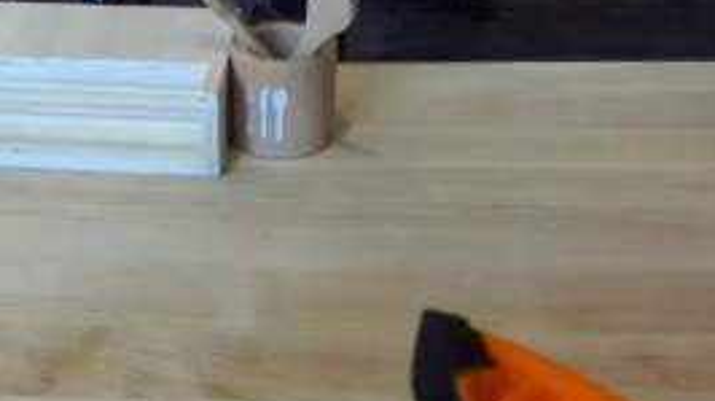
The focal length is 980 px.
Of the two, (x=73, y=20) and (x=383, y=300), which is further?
(x=73, y=20)

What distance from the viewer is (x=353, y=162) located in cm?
57.3

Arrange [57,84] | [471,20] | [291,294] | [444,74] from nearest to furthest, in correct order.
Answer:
[291,294] → [57,84] → [444,74] → [471,20]

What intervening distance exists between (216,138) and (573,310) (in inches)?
8.04

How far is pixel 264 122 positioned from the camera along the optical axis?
0.558 m

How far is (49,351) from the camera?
419 millimetres

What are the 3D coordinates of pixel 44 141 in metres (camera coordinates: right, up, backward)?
(-0.179, 0.035, -0.550)

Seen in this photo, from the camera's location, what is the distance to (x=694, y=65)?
70.9 centimetres

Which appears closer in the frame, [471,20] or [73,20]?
[73,20]

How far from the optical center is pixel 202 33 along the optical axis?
22.81 inches

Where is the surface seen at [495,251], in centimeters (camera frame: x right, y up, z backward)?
(6.7, -2.6, -51.0)

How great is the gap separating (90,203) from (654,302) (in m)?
0.286

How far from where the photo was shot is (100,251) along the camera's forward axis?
0.483 m

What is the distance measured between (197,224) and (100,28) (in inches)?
5.91

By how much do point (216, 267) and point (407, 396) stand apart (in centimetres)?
12.0

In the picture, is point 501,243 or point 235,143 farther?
point 235,143

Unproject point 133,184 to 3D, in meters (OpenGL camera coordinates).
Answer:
(-0.124, 0.010, -0.538)

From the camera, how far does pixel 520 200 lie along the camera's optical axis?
0.553 m

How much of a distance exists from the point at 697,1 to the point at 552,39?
47.4cm

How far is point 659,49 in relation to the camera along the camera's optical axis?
8.252 feet

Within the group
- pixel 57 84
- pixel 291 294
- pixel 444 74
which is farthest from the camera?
pixel 444 74

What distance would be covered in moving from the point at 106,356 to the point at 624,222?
0.280 m

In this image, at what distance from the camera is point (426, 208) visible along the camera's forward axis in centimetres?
53.8
